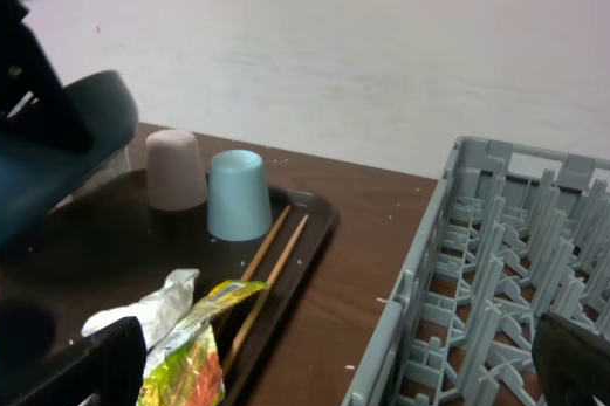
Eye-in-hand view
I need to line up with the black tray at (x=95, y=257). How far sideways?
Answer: Left by 24.8 cm
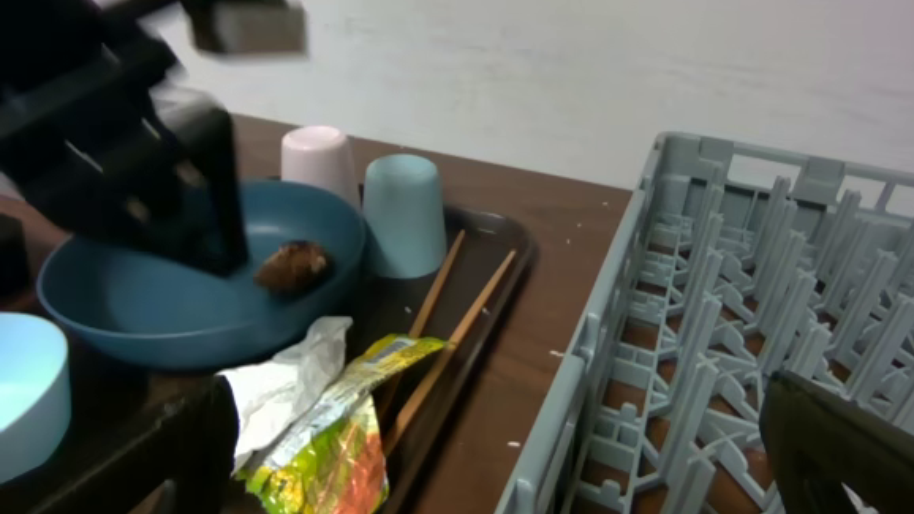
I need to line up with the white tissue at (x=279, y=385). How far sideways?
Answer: Left by 11.7 cm
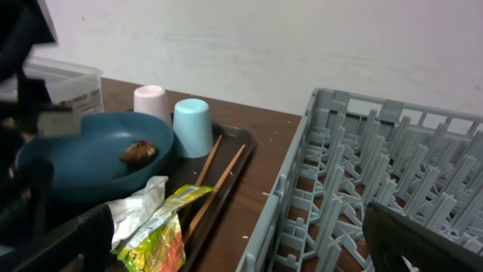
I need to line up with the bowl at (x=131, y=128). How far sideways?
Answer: Left by 19.5 cm
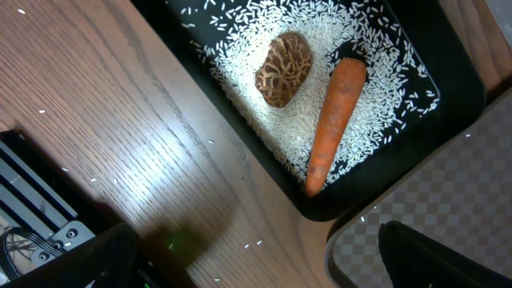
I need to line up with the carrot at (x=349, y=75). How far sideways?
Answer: Right by 7.7 cm
